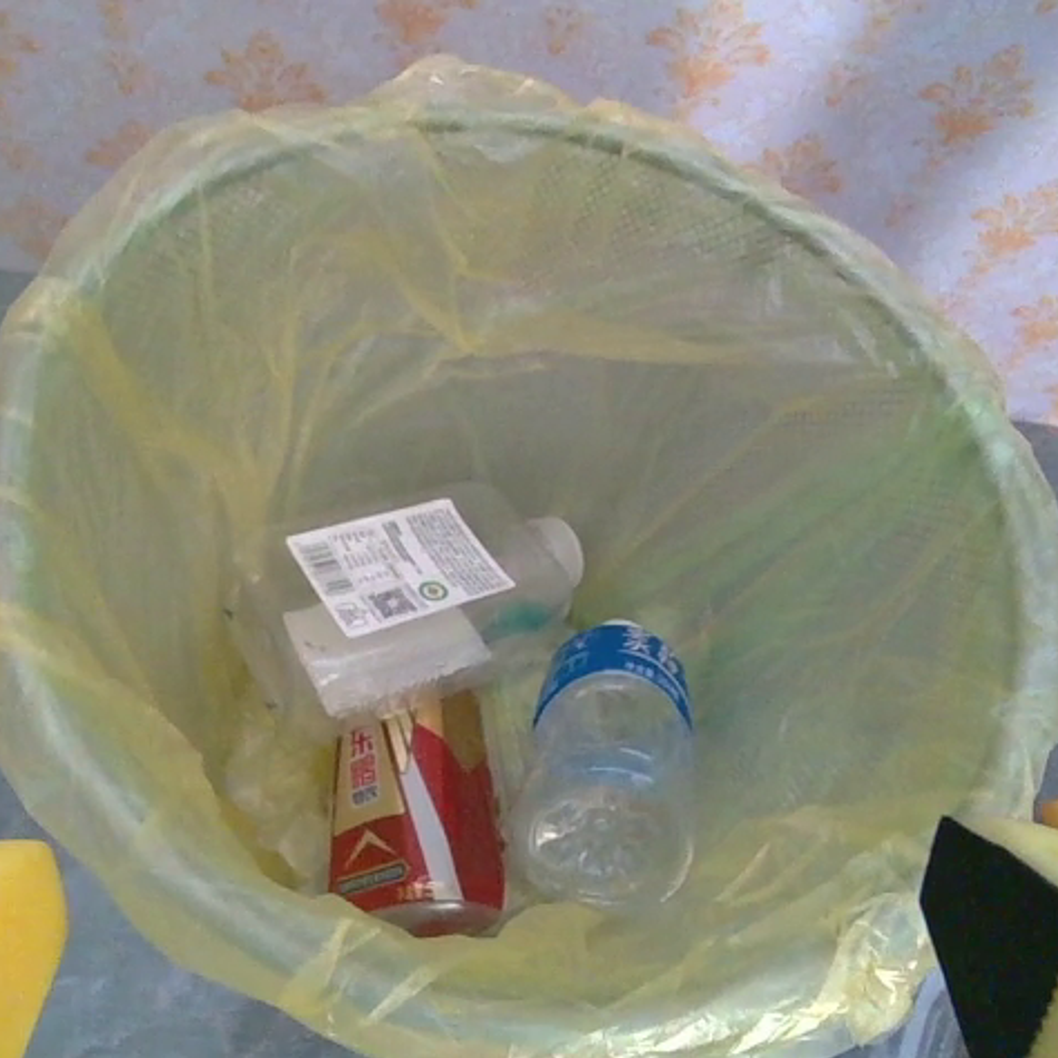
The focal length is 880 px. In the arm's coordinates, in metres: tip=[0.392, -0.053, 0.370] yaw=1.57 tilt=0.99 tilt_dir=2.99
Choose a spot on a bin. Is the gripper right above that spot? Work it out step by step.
Bin: pixel (65, 561)
Spot straight below the gripper: (406, 937)
Gap right in the image: about -0.079 m
Gap up in the image: about 0.079 m
Image right, in the arm's axes = (cos(yaw), sin(yaw)) = (cos(1.57), sin(1.57)) = (0.001, 1.000)
Image up, in the arm's axes = (-sin(yaw), cos(yaw)) = (-1.000, 0.001)
Move = gap right * image right + gap up * image up = -0.079 * (0.001, 1.000) + 0.079 * (-1.000, 0.001) = (-0.079, -0.079) m
Goal = tip + move = (0.392, -0.053) + (-0.079, -0.079) = (0.313, -0.132) m
Distance to move = sqrt((-0.079)^2 + (-0.079)^2) = 0.112 m
Lined up (within 0.02 m)? 0.112 >= 0.02, so no
